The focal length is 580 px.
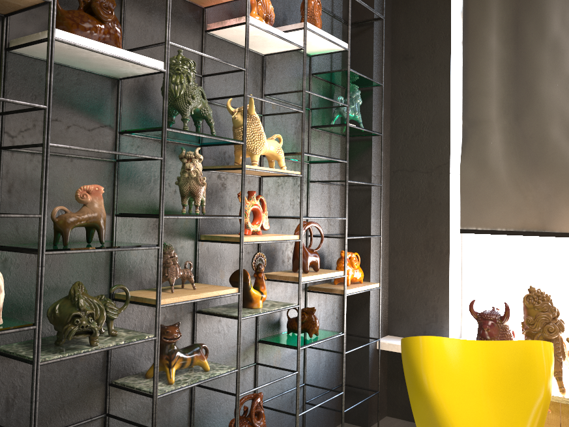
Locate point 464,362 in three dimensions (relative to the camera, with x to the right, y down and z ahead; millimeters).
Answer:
(778, 641, 2550)

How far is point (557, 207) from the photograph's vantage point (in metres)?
3.53

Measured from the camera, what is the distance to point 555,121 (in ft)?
11.6

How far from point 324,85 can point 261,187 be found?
979mm

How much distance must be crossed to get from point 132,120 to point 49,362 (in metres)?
1.04

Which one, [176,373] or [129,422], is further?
[176,373]

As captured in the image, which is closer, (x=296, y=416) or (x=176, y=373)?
(x=176, y=373)

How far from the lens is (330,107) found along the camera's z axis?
3.48 meters

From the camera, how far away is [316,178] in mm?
3654

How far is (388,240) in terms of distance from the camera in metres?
4.15

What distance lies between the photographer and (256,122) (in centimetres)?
275

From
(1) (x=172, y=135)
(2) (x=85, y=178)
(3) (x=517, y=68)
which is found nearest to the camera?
(2) (x=85, y=178)

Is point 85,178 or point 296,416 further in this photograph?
point 296,416

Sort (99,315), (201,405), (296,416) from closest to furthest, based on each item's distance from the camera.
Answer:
(99,315) < (201,405) < (296,416)

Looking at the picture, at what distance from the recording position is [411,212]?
13.3 feet

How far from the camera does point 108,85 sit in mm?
2281

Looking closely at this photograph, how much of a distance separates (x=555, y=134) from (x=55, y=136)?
9.45ft

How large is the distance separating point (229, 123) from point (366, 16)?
1.60 metres

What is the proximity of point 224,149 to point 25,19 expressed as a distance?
1160mm

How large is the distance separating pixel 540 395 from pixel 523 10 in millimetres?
2404

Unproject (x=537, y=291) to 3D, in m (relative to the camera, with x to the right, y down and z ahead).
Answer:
(1.31, 0.40, 3.03)

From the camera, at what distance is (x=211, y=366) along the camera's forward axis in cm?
259

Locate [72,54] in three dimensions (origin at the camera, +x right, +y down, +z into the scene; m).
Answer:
(-0.74, -0.55, 1.96)
